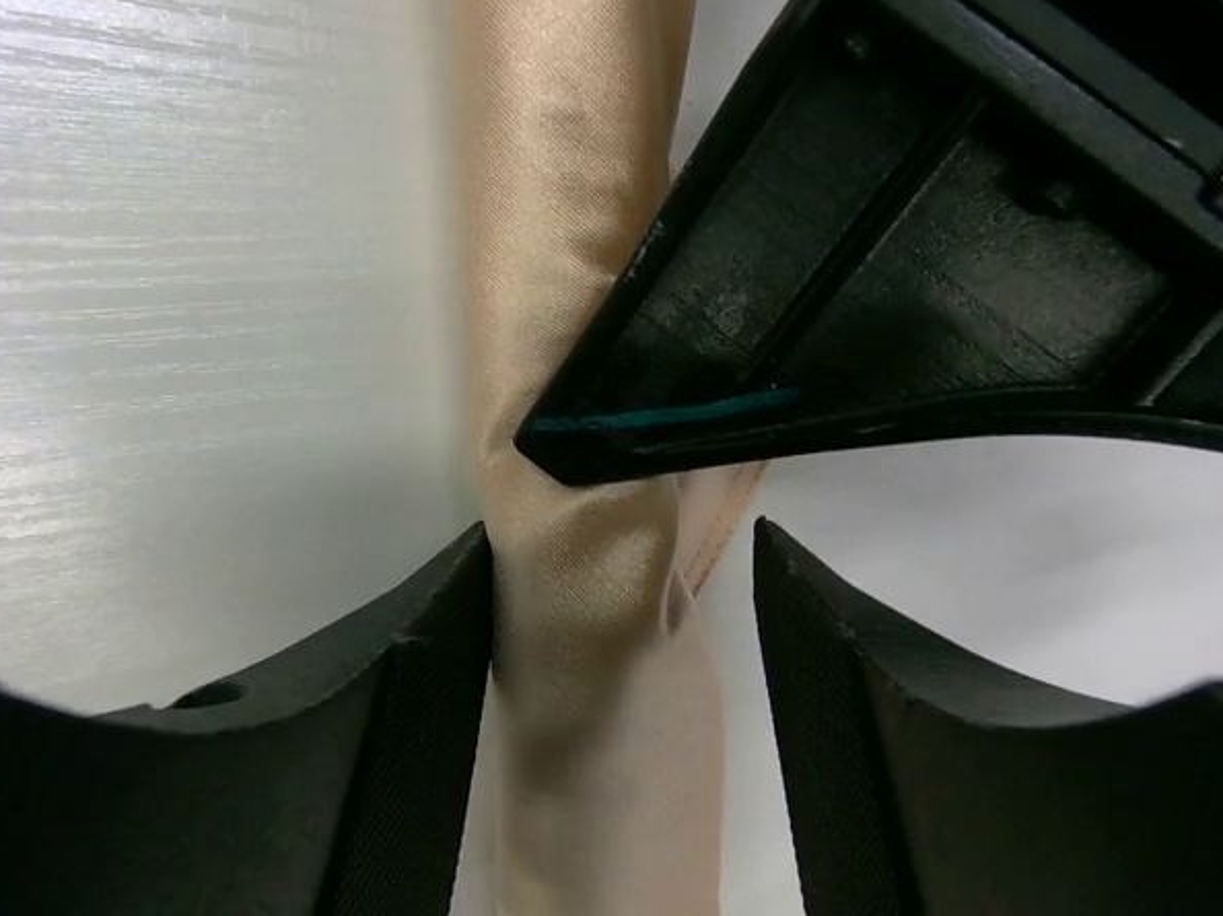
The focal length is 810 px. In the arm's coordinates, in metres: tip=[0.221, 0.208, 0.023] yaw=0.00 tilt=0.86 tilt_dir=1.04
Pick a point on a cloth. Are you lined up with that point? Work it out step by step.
Cloth: pixel (573, 19)
Going straight down, the gripper lands at: (619, 536)
Error right in the picture ≈ -0.011 m
Error up in the picture ≈ 0.087 m
Picture right, in the arm's axes = (cos(yaw), sin(yaw)) = (cos(0.00), sin(0.00)) = (1.000, 0.000)
Picture up, in the arm's axes = (-sin(yaw), cos(yaw)) = (0.000, 1.000)
Move = error right × picture right + error up × picture up = -0.011 × (1.000, 0.000) + 0.087 × (0.000, 1.000) = (-0.011, 0.087) m
Goal = tip + move = (0.221, 0.208) + (-0.011, 0.087) = (0.210, 0.295) m
Distance to move = √((-0.011)² + 0.087²) = 0.088 m
Lined up (within 0.02 m)? 0.088 ≥ 0.02, so no
